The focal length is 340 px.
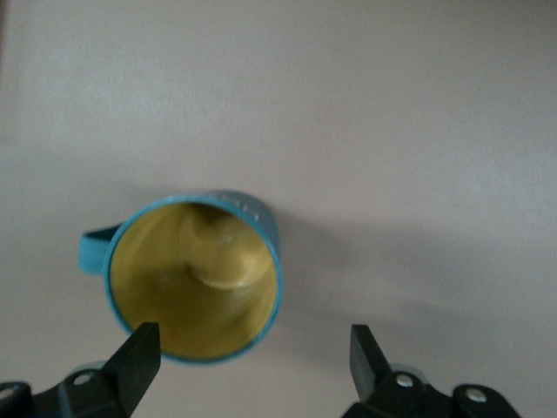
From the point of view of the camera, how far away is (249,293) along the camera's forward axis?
0.239 metres

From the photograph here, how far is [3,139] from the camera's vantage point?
24.4 centimetres

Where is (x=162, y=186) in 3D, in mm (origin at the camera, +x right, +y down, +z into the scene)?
(-87, -17, 247)

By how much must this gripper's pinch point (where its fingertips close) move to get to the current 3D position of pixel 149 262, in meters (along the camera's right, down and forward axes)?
(-0.066, -0.029, 0.033)

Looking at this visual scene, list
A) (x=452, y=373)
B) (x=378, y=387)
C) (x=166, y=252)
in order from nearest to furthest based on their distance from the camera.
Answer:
1. (x=378, y=387)
2. (x=166, y=252)
3. (x=452, y=373)

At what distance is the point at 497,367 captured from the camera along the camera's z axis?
26.1cm

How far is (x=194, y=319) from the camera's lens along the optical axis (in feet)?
0.663

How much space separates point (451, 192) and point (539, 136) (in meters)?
0.073

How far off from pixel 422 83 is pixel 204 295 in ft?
0.700

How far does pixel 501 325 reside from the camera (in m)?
0.257

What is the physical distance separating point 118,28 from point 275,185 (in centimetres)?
15.6

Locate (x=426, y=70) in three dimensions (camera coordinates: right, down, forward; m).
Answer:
(0.102, -0.098, 0.235)

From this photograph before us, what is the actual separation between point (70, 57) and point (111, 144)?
6.6 centimetres

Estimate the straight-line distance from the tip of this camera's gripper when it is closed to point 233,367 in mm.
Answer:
121

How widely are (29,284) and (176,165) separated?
0.149m

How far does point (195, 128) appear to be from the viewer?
24.2 cm

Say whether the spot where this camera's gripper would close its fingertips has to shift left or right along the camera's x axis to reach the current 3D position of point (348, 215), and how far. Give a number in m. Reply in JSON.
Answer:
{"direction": "right", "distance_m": 0.061}

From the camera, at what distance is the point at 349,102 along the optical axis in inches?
9.37

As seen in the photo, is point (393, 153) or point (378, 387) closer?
point (378, 387)

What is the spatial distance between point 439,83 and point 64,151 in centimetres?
27.4

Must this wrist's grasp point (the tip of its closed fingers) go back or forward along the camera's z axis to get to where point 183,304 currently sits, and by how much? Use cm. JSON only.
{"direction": "forward", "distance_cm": 4.6}

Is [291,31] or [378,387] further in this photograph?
[291,31]

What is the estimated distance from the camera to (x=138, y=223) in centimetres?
17.0

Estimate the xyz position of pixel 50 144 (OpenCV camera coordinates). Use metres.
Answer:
(-0.168, -0.049, 0.244)

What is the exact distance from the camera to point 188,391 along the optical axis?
0.876ft

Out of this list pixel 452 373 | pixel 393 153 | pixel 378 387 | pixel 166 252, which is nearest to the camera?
pixel 378 387
